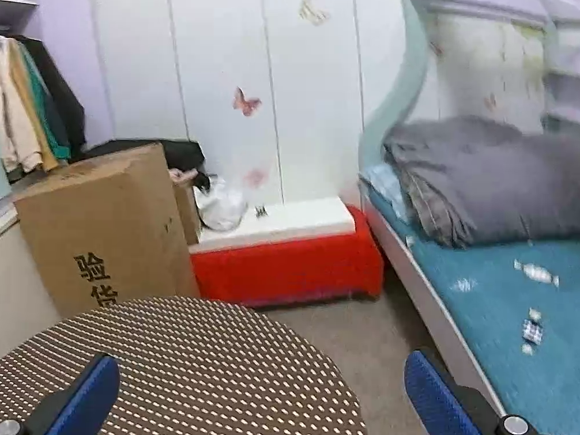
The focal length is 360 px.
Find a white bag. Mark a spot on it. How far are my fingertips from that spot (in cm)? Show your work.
Where the fingertips would meet: at (265, 350), depth ~ 12.9 cm
White bag: at (223, 208), depth ~ 144.9 cm
Ahead = object depth - fingertip depth = 144.9 - 12.9 = 132.0 cm
Right of the fingertips ~ -16.2 cm
Down from the fingertips ~ -22.0 cm
Distance = sqrt(ahead**2 + right**2 + down**2) = sqrt(132.0**2 + (-16.2)**2 + (-22.0)**2) = 134.8 cm
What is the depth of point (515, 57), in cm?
125.0
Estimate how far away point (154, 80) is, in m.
1.382
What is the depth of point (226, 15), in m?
1.258
